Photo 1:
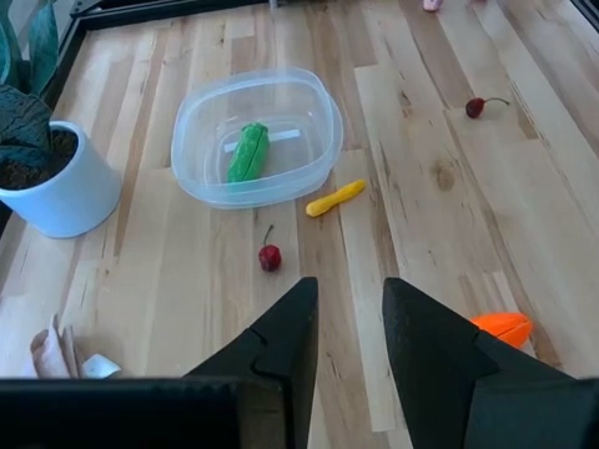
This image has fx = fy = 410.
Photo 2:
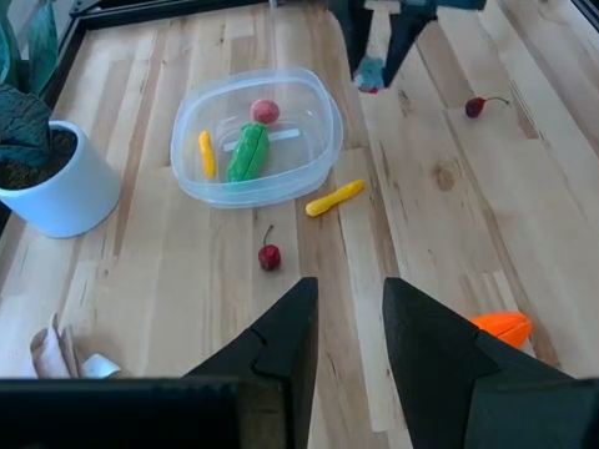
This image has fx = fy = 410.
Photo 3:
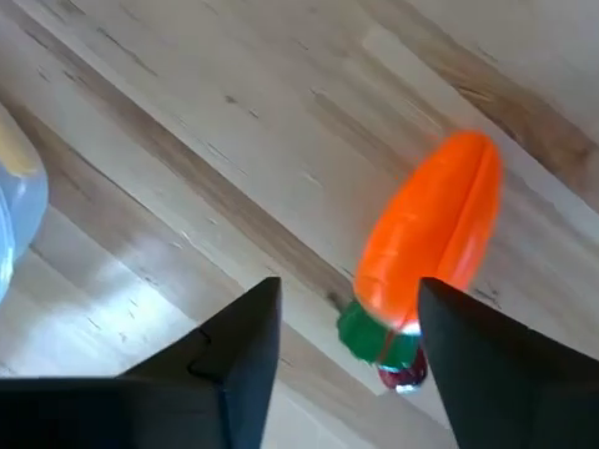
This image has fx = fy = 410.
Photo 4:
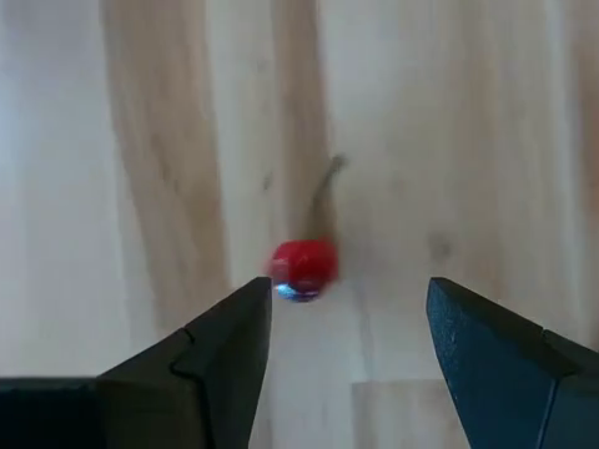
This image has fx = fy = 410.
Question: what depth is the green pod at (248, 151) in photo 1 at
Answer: About 43.9 cm.

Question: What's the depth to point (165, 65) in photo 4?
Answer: About 16.4 cm.

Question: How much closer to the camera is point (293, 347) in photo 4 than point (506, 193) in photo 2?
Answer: 22.5 cm.

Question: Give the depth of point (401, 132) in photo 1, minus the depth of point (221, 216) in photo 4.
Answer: 28.9 cm.

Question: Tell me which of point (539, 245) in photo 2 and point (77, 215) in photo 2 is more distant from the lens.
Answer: Point (77, 215) in photo 2.

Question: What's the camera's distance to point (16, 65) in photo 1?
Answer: About 34.0 cm.

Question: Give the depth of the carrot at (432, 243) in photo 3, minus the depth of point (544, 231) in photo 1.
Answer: -23.2 cm.

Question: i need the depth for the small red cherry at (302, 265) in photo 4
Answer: About 14.8 cm.

